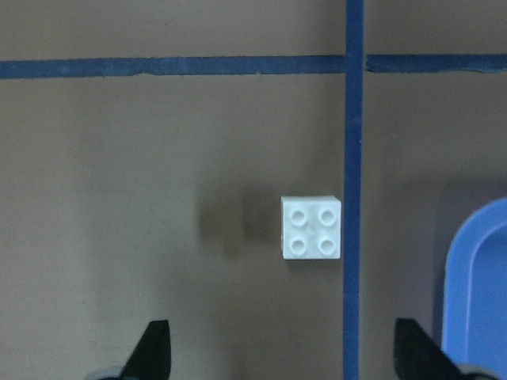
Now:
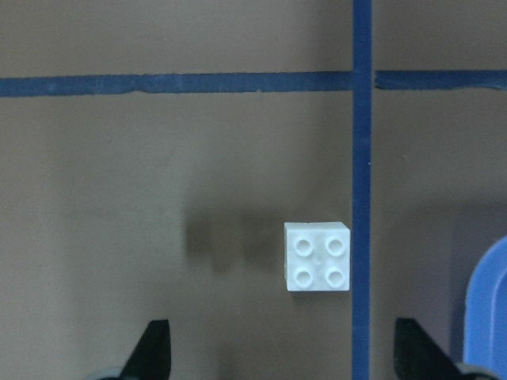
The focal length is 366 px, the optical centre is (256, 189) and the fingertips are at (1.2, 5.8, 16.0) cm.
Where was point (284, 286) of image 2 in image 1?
[281, 255]
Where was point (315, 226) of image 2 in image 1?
[309, 199]
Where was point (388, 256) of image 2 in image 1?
[376, 229]
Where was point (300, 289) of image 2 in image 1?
[295, 257]
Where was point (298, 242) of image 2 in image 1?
[293, 213]
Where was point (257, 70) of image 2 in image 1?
[257, 53]
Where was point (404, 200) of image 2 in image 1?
[392, 176]
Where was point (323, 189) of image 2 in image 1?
[317, 166]
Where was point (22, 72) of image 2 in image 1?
[37, 55]
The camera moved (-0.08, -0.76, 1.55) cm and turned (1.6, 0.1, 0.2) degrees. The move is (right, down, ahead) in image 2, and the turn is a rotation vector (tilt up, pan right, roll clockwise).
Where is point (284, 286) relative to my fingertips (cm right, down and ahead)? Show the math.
Match in image 1: (281, 255)
Lens distortion: small
With the camera's turn undone = (281, 255) rotated by (-1.6, -0.1, -0.2) degrees = (281, 266)
Disparity in y = 266 - 286 = -20 px
Pixels from centre = 266 - 189 = 77 px
Depth = (focal length · move down - pixels from centre · move ahead) / disparity = (366 · (-0.76) - 77 · 1.55) / (-20) = (-278.16 - 119.35) / (-20) = -397.51 / (-20) = 19.9 cm
Right of the camera = (x - centre x) · depth / focal length = (284 - 256) · 19.9 / 366 = 1.5 cm
Down from the camera = (y - centre y) · depth / focal length = (286 - 189) · 19.9 / 366 = 5.3 cm
Offset = (right, down, depth) - fingertips = (1.5, 5.3, 19.9) - (1.2, 5.8, 16.0) = (0.3, -0.5, 3.9) cm
Is that point where the fingertips would close? no
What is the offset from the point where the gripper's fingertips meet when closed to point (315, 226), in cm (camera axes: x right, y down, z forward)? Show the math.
Match in image 1: (309, 199)
Lens distortion: small
With the camera's turn undone = (309, 199) rotated by (-1.6, -0.1, -0.2) degrees = (308, 209)
Disparity in y = 209 - 226 = -17 px
Pixels from centre = 209 - 189 = 20 px
Depth = (focal length · move down - pixels from centre · move ahead) / disparity = (366 · (-0.76) - 20 · 1.55) / (-17) = (-278.16 - 31) / (-17) = -309.16 / (-17) = 18.2 cm
Right of the camera = (x - centre x) · depth / focal length = (315 - 256) · 18.2 / 366 = 2.9 cm
Down from the camera = (y - centre y) · depth / focal length = (226 - 189) · 18.2 / 366 = 1.8 cm
Offset = (right, down, depth) - fingertips = (2.9, 1.8, 18.2) - (1.2, 5.8, 16.0) = (1.7, -4.0, 2.2) cm
Is that point where the fingertips would close? no
